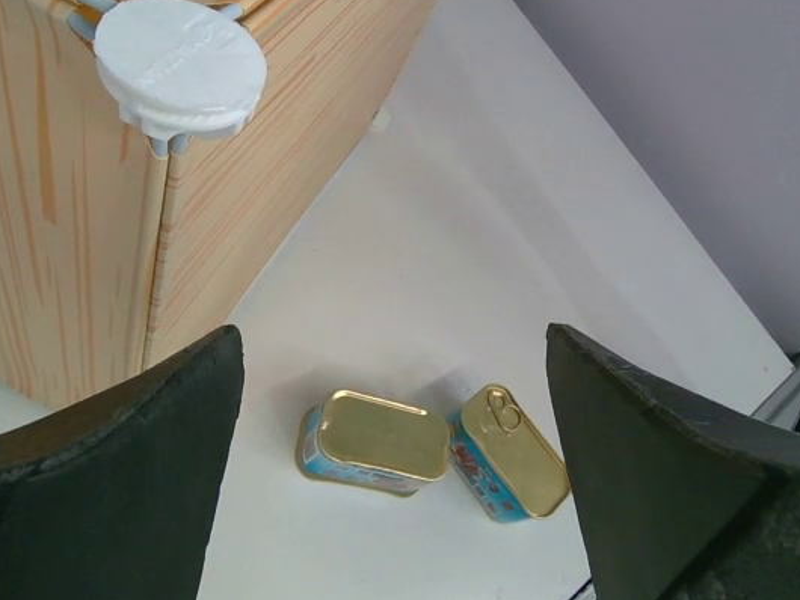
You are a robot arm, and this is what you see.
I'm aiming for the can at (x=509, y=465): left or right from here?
Right, I think.
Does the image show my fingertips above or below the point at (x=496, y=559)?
The fingertips appear above the point at (x=496, y=559) in the image.
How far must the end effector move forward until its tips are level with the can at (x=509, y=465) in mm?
Roughly 84 mm.
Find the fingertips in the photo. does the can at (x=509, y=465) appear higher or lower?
In the photo, the can at (x=509, y=465) appears lower than the fingertips.
